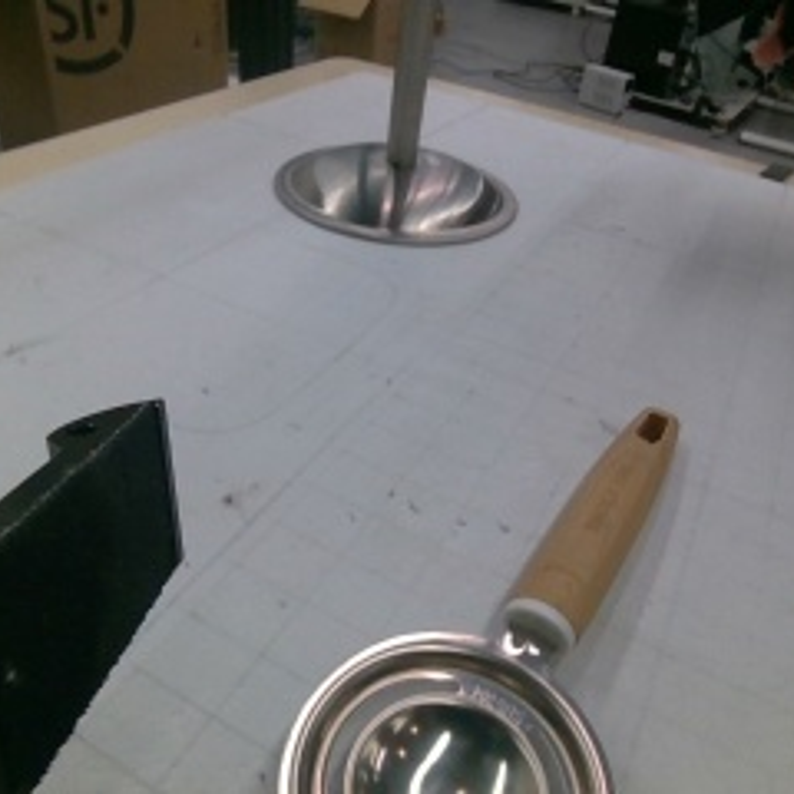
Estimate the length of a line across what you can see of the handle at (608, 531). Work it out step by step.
True size ≈ 2.3 cm
Endpoints: (566, 507), (632, 545)
Size in the image = √((632 − 566)² + (545 − 507)²) = 76 px
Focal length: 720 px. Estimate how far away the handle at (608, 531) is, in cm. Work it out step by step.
Depth = focal length × true size ÷ size in the image = 720 × 2.3 ÷ 76 = 21.8 cm
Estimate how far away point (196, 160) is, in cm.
44.6
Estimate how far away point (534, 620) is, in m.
0.19
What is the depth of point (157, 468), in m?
0.09
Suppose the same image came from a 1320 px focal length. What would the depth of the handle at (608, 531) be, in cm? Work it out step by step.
Depth = focal length × true size ÷ size in the image = 1320 × 2.3 ÷ 76 = 39.9 cm
